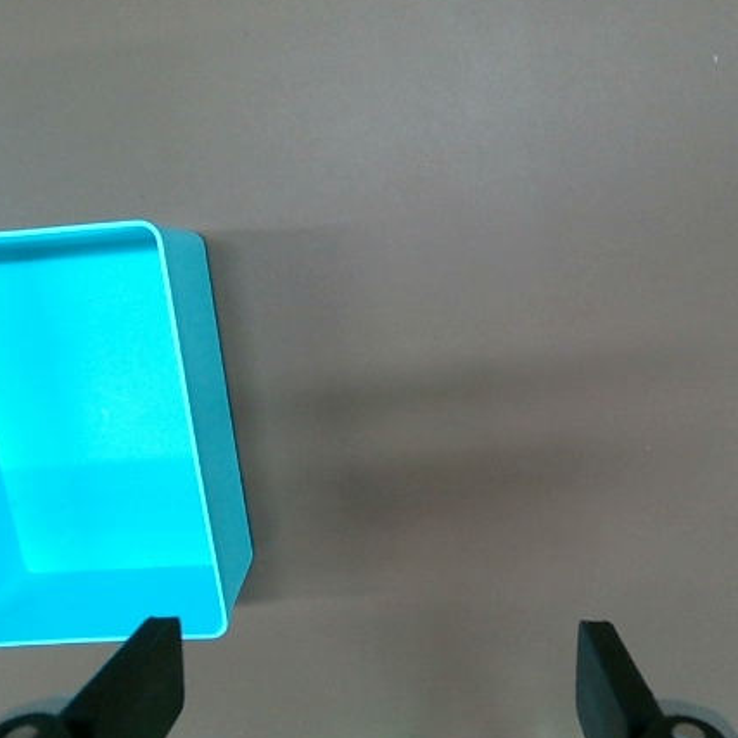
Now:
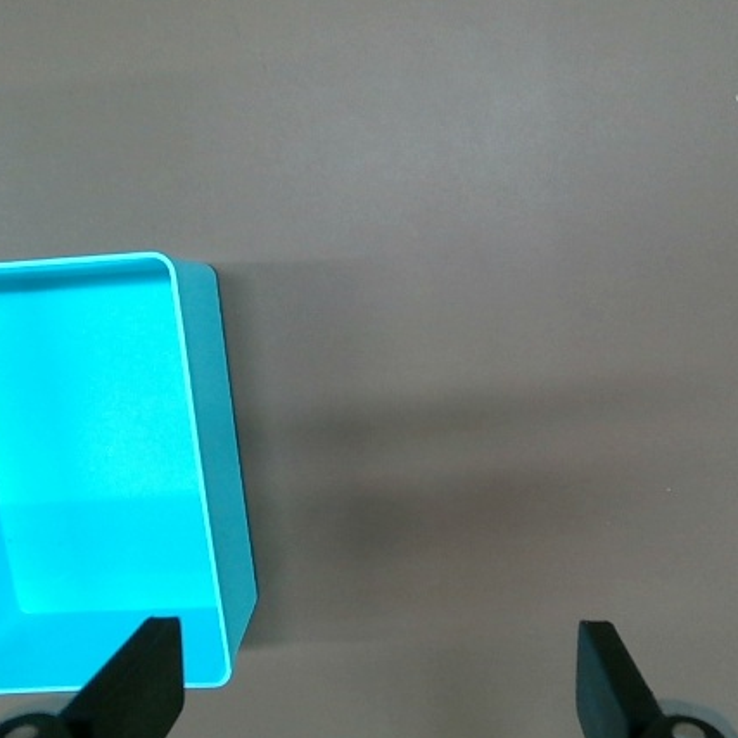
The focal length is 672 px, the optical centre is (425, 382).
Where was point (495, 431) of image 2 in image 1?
[480, 394]
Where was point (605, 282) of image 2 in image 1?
[587, 247]
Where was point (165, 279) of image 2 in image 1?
[153, 247]
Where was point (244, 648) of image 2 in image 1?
[240, 603]
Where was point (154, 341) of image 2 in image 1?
[146, 309]
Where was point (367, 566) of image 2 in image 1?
[358, 525]
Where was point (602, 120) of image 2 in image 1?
[583, 84]
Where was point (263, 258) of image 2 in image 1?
[250, 226]
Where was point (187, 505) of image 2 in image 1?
[183, 468]
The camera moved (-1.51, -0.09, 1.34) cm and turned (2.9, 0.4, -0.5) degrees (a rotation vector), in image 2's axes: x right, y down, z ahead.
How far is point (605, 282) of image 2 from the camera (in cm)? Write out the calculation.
Match in image 1: (587, 247)
Lens distortion: small
With the camera's turn undone = (587, 247) rotated by (-2.9, -0.4, 0.5) degrees = (582, 284)
Disparity in x = 582 - 605 = -23 px
Pixels from centre = 582 - 425 = 157 px
Depth = (focal length * move right - pixels from centre * move ahead) / disparity = (672 * (-1.51) - 157 * 1.34) / (-23) = (-1014.72 - 210.38) / (-23) = -1225.1 / (-23) = 53.3 cm
